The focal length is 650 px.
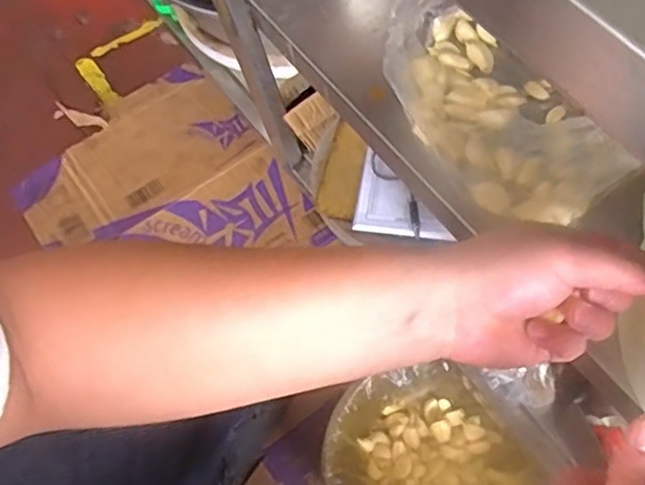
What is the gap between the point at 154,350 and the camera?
359 millimetres

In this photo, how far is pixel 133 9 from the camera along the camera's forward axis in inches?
52.49

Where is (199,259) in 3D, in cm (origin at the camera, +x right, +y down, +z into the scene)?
(-6.7, 1.0, 38.5)

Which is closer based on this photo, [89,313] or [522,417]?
[89,313]

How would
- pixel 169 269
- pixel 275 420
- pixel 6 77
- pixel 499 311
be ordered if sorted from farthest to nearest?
pixel 6 77 → pixel 275 420 → pixel 169 269 → pixel 499 311

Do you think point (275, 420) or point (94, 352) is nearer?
point (94, 352)

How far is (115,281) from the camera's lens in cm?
37.8

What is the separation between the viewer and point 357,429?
847 mm

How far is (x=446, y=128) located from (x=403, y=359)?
0.808ft

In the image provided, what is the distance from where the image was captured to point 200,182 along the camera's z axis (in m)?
1.13

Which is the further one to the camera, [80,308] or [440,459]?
[440,459]

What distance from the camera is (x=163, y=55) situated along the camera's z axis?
128.9 centimetres

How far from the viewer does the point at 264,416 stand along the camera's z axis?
34.63 inches

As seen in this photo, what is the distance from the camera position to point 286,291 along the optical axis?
1.194 ft

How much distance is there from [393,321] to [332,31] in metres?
0.39

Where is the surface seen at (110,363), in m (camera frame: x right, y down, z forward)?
(-0.106, 0.063, 0.360)

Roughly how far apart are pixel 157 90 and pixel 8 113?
0.865 feet

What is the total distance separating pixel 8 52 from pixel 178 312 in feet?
3.76

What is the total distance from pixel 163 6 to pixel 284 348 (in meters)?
0.85

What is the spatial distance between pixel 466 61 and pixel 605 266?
300 millimetres

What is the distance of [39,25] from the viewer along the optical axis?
1345mm

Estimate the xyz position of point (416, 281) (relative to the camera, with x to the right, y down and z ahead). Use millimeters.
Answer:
(53, 22, 357)

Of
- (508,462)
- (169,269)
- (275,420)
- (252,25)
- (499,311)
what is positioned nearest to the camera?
(499,311)
